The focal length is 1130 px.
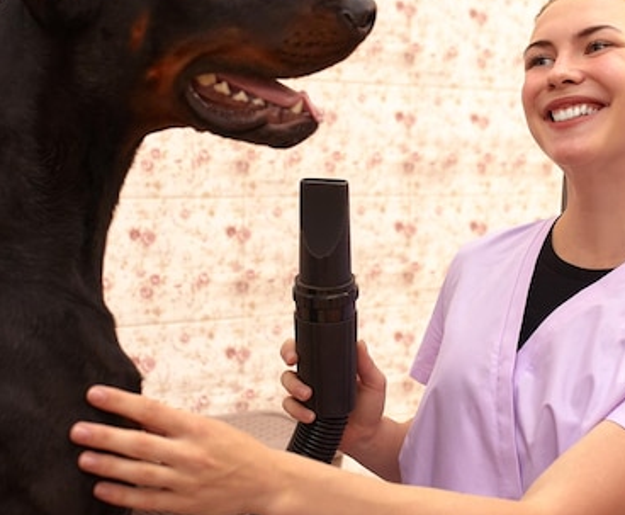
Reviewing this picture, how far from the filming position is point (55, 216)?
38.9 inches

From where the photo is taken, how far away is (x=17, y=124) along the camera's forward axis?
38.5 inches

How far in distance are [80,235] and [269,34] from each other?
0.84ft

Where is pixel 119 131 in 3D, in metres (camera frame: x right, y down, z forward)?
(-0.18, -0.12, 1.04)

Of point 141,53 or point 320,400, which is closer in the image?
point 141,53

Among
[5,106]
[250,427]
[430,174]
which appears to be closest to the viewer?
[5,106]

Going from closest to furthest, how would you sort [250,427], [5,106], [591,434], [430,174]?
[5,106], [591,434], [250,427], [430,174]

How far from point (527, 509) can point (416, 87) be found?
6.90 feet

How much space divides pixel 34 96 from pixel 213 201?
70.9 inches

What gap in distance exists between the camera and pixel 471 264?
1.60 m

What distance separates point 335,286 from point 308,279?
0.10ft

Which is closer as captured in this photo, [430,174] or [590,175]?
[590,175]

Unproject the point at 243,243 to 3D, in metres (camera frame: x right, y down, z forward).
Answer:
(-0.17, -0.03, 2.84)

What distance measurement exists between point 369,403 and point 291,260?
56.1 inches

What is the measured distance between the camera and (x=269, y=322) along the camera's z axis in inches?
114

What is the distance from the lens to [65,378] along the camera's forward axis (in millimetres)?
935

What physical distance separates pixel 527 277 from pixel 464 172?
70.9 inches

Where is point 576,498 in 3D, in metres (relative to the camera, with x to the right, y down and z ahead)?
(0.27, 0.25, 1.19)

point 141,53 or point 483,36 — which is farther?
point 483,36

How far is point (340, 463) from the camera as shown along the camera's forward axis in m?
2.83

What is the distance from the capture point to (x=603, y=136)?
1403mm

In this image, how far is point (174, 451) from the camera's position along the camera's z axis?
0.96 m

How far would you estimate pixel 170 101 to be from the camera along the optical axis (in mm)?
1044
